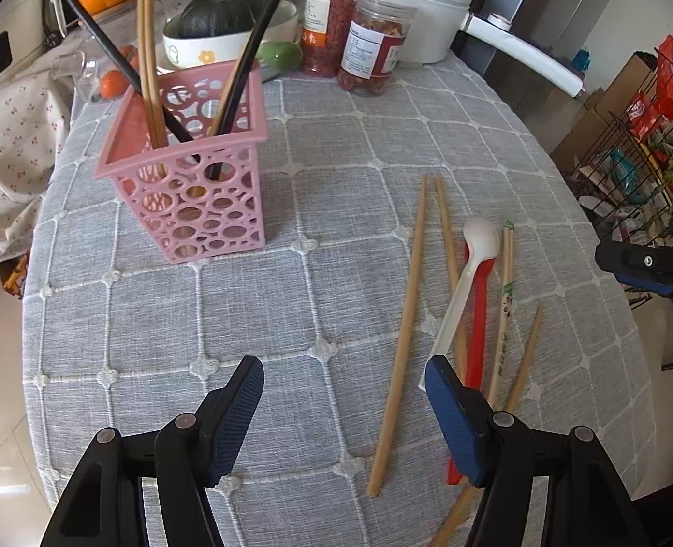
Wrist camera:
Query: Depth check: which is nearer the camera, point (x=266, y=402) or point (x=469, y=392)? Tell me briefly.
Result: Point (x=469, y=392) is the nearer one.
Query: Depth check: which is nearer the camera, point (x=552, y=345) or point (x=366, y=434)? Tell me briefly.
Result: Point (x=366, y=434) is the nearer one.
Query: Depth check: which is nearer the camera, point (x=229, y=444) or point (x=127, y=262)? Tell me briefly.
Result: Point (x=229, y=444) is the nearer one.
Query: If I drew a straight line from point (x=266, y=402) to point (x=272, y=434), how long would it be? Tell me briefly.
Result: That's roughly 19 millimetres.
